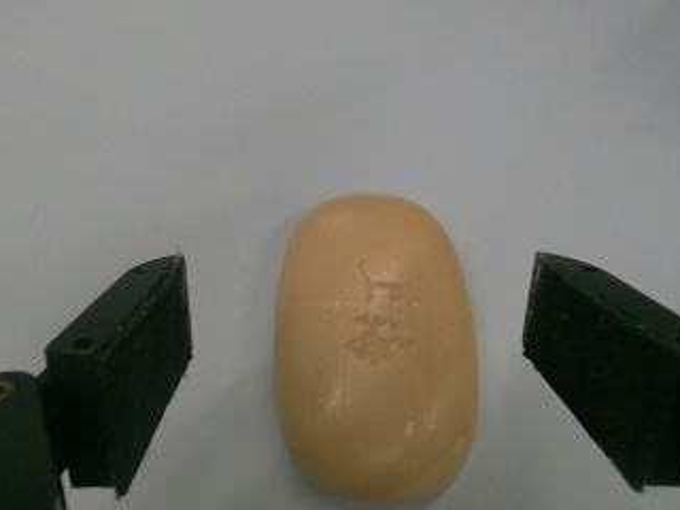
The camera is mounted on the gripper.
Prompt: How far is the spot at pixel [383, 156] away from the peach oval soap bar located at [375, 343]?
Response: 8.8 centimetres

Prompt: Please report the distance between the lens and the peach oval soap bar located at [375, 343].
Response: 12.7 centimetres

Prompt: From the camera, how far is the spot at pixel [45, 188]?
Response: 17.3 centimetres

Prompt: Depth of the spot at pixel [468, 139] from the viewer?
Response: 19.3 centimetres

Prompt: closest to cam between the spot at pixel [160, 228] and the spot at pixel [528, 126]?
Response: the spot at pixel [160, 228]

Prompt: The spot at pixel [90, 111] is how far from the camera?
Response: 19.3 centimetres

Prompt: What's the camera depth reading for the spot at pixel [383, 156]?
Response: 18.7 centimetres

